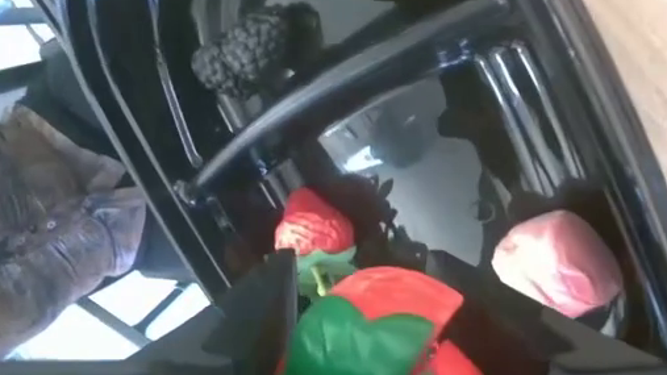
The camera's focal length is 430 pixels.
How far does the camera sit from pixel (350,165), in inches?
Pixel (350,165) lies at roughly 6.2 inches from the camera.
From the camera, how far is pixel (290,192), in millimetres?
The distance from the camera to pixel (290,192) is 172 millimetres.
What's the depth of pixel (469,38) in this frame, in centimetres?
The distance between the lens and pixel (469,38) is 8.7 centimetres.
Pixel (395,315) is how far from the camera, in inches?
Seen from the camera, pixel (395,315) lies at a depth of 2.8 inches.
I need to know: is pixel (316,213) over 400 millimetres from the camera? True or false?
False
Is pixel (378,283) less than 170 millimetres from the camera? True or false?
True
